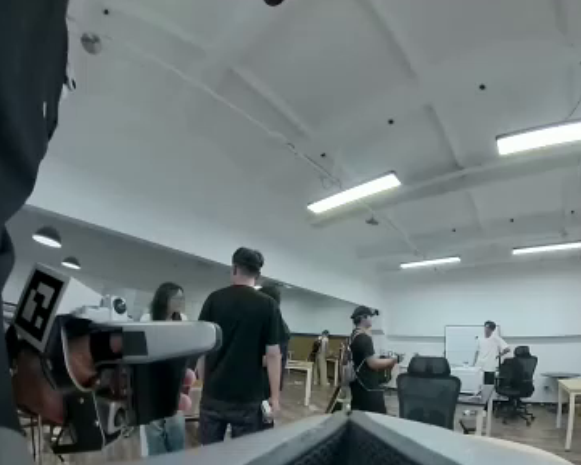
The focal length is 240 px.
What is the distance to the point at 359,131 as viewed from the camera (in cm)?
305.8

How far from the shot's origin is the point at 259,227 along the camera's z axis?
4.18 m

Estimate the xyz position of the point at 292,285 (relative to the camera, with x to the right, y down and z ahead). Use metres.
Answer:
(0.012, 0.930, 4.288)

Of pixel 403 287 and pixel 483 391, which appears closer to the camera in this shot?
pixel 483 391

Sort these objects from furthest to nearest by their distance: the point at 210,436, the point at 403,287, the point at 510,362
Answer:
the point at 403,287, the point at 510,362, the point at 210,436

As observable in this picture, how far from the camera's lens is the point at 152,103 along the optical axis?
3.15 m

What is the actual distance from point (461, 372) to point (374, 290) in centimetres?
405.0

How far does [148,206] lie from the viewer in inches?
126.03

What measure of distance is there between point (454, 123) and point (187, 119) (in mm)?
3394

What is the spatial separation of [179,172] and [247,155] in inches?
39.79

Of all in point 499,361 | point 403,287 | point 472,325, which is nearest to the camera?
point 499,361

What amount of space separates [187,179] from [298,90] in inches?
76.30

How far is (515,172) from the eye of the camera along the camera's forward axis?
93.55 inches

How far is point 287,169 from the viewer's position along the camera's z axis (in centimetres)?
399.5

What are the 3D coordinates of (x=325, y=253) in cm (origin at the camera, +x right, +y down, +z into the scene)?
(72.2, 41.9, 503.2)

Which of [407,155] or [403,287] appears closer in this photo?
[407,155]

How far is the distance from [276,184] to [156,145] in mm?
1936

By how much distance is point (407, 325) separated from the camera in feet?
16.98

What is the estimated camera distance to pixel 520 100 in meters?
1.87

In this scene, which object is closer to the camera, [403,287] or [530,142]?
[530,142]

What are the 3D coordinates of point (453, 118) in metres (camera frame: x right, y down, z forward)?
(1.784, -1.447, 2.438)

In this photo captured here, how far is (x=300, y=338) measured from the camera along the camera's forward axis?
6.85 m

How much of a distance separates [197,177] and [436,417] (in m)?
4.10
